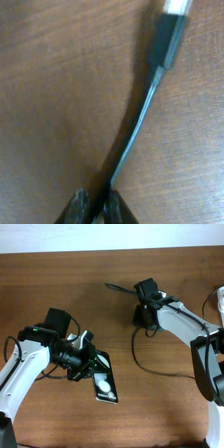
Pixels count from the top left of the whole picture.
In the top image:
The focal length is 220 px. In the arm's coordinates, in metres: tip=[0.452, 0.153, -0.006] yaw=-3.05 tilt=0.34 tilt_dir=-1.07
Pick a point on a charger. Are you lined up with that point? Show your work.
Charger: at (136, 124)
Spot straight below the gripper: (100, 194)
Gap right in the picture ≈ 0.015 m
Gap up in the picture ≈ 0.033 m
Picture right, in the arm's axes = (cos(yaw), sin(yaw)) = (cos(-3.05), sin(-3.05)) = (-0.996, -0.091)
Picture up, in the arm's axes = (-sin(yaw), cos(yaw)) = (0.091, -0.996)
Move = gap right * picture right + gap up * picture up = 0.015 * (-0.996, -0.091) + 0.033 * (0.091, -0.996) = (-0.012, -0.034) m
New position = tip + move = (0.452, 0.153) + (-0.012, -0.034) = (0.440, 0.119) m
Distance to move = sqrt((-0.012)^2 + (-0.034)^2) = 0.036 m
Lined up (within 0.02 m)? 0.036 >= 0.02, so no
